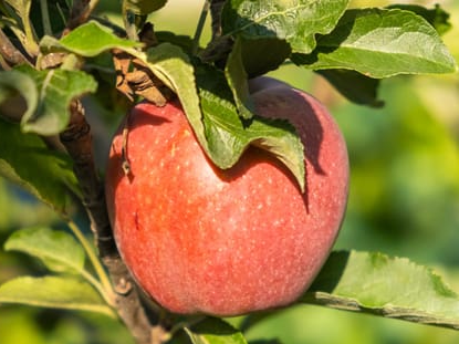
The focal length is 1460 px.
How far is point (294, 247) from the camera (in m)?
0.451
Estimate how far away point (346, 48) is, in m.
0.450
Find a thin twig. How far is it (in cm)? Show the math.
Location: (93, 259)
Edge pixels: (71, 221), (112, 294)
Apparent size = √((112 − 71)² + (294 − 221)²) = 84 px
True size ≈ 3.0 cm
Depth = focal length × true size ÷ apparent size = 1460 × 3.0 ÷ 84 = 52.1 cm
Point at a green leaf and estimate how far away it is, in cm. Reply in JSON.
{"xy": [3, 150], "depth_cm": 47.5}
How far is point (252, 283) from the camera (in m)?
0.453
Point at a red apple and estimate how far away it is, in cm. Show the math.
Location: (226, 209)
Edge pixels: (113, 227), (347, 189)
Apparent size = √((347 − 113)² + (227 − 189)²) = 237 px
True size ≈ 7.3 cm
Depth = focal length × true size ÷ apparent size = 1460 × 7.3 ÷ 237 = 45.0 cm
